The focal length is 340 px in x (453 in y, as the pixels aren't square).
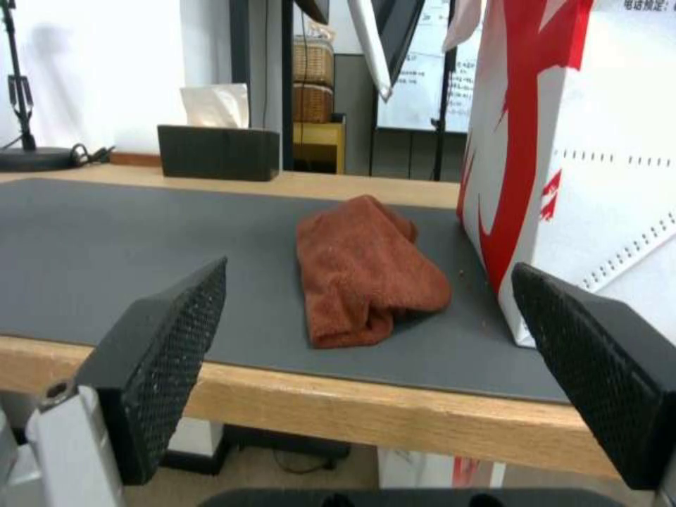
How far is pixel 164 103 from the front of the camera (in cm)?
83.9

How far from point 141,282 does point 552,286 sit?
1.004ft

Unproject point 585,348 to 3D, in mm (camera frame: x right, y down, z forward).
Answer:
(63, 18, 87)

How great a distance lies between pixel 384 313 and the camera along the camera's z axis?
0.23m

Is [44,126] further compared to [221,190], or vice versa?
[44,126]

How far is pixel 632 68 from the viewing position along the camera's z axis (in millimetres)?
187

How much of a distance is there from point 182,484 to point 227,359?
1.00 metres

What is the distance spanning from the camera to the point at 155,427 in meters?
0.08

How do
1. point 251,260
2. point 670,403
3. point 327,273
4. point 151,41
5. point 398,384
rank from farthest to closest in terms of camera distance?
point 151,41 > point 251,260 > point 327,273 > point 398,384 > point 670,403

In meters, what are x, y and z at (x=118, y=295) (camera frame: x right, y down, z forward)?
(-0.178, 0.026, 0.277)

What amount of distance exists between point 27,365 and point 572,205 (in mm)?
348

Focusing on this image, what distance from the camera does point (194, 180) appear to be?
687 millimetres

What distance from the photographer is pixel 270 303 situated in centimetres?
27.1

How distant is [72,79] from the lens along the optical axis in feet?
2.79

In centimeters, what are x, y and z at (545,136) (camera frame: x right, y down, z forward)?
(12.8, -5.3, 20.9)

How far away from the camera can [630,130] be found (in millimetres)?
193

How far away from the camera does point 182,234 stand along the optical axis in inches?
15.96

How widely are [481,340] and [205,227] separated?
13.18 inches

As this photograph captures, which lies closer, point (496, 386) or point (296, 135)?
point (496, 386)

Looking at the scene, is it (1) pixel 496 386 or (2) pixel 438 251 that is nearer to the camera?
(1) pixel 496 386

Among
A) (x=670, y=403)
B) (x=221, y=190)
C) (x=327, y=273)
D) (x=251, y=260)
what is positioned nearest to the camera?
(x=670, y=403)

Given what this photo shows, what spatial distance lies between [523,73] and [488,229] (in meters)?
0.10

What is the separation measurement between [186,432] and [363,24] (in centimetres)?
101.4
